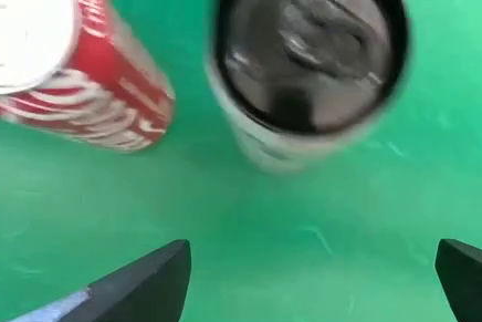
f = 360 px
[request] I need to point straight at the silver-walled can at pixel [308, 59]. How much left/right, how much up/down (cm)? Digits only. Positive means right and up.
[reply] -0.5, 5.7
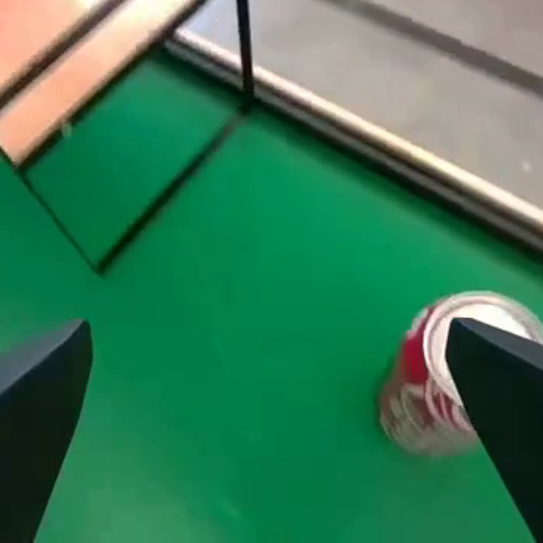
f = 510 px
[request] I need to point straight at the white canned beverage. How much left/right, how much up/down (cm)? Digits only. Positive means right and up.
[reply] 8.1, -10.1
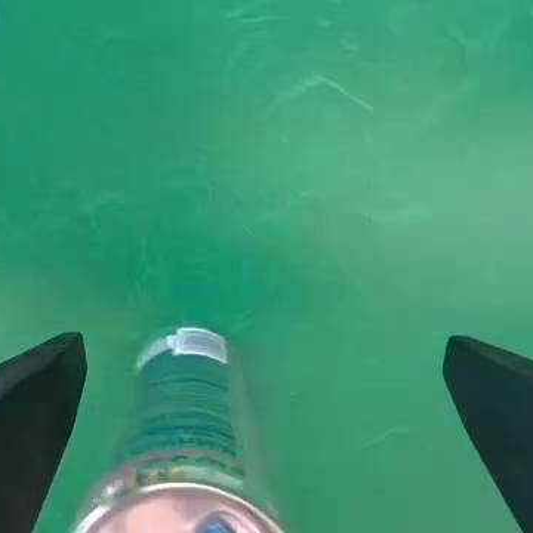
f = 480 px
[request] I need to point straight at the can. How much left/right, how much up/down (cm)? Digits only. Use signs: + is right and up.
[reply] -1.8, -2.3
